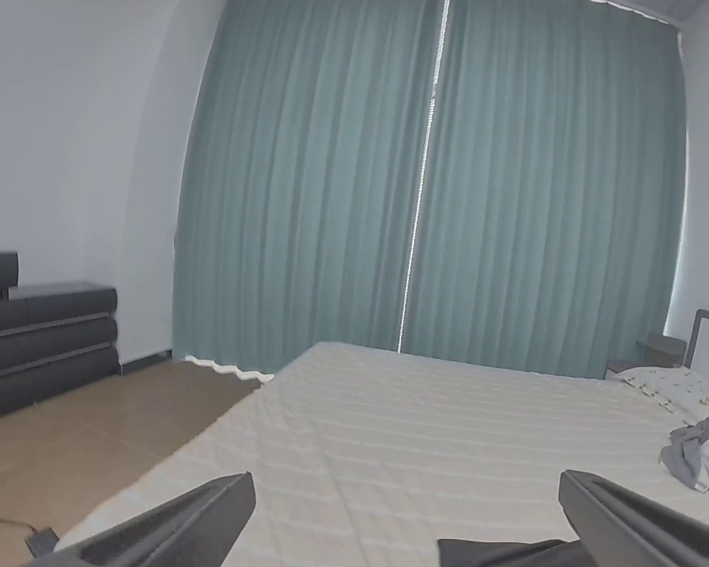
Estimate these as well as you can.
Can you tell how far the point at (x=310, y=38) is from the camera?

2.03 m

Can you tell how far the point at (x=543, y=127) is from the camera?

1.73 m

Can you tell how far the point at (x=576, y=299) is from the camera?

1.73 m

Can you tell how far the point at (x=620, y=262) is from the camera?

1.66 m

